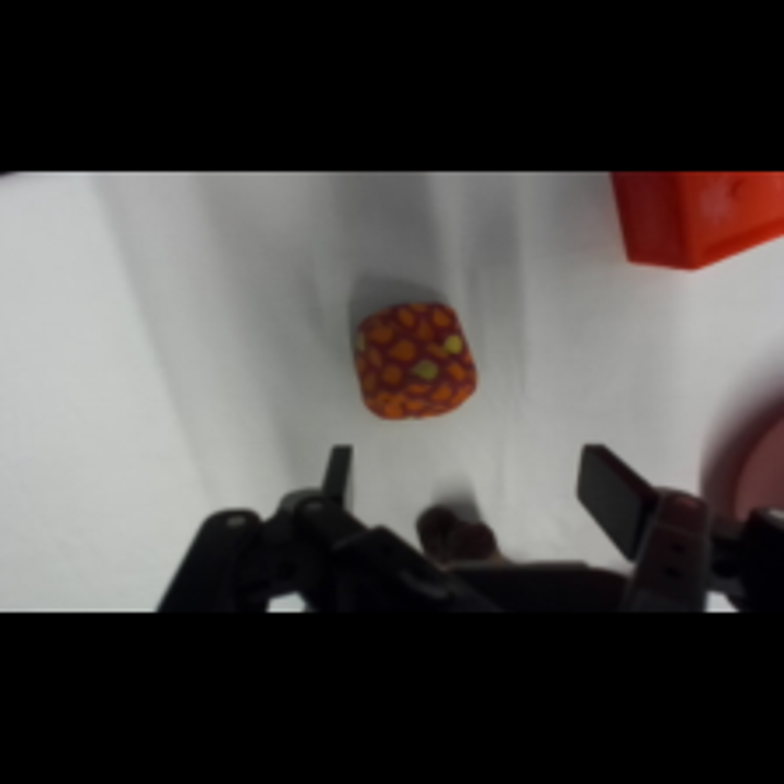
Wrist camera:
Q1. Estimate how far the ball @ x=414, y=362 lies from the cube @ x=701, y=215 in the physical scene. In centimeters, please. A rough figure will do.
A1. Around 14 cm.

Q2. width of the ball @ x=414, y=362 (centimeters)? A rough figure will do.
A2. Maybe 6 cm.

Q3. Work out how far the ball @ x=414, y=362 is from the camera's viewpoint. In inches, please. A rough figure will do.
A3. Approximately 8 in.

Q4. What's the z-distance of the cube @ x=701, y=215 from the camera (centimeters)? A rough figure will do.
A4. Maybe 19 cm.

